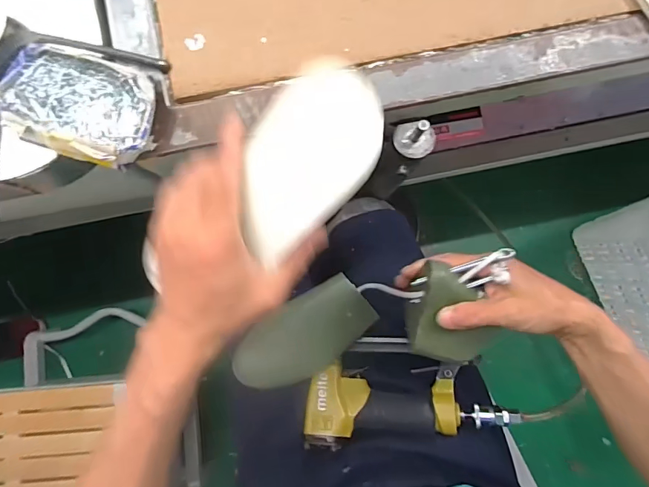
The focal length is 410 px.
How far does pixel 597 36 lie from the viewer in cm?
35.9

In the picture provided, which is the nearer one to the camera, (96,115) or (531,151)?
(96,115)

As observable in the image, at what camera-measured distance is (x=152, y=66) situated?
0.346m

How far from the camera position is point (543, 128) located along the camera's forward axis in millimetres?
756

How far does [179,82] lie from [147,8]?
2.83 inches

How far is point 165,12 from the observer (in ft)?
1.162

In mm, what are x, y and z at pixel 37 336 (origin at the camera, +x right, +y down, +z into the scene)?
(-691, 223, 979)

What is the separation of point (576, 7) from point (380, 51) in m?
0.171

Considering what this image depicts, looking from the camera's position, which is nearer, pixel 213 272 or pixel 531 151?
pixel 213 272

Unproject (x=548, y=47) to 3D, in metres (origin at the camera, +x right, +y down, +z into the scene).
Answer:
(0.191, -0.169, 0.357)

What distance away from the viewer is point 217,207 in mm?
256

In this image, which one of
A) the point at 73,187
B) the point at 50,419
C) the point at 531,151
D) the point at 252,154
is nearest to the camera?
the point at 252,154

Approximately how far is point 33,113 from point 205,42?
0.152 meters

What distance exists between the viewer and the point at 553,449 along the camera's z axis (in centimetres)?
116.7

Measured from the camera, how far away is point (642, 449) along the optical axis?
363mm

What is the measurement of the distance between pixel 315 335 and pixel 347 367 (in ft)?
0.203

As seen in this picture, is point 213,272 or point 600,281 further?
point 600,281

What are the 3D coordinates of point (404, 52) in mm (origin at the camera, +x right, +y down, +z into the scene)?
(68, -165, 357)

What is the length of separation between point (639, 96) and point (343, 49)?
26.11 inches

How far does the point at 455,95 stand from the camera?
35.3 centimetres

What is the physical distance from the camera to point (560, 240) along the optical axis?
1.107 metres

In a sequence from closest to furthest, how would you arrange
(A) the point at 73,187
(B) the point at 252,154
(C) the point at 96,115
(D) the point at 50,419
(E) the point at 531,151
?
(B) the point at 252,154 → (C) the point at 96,115 → (D) the point at 50,419 → (E) the point at 531,151 → (A) the point at 73,187

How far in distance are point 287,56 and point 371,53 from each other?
7.3 centimetres
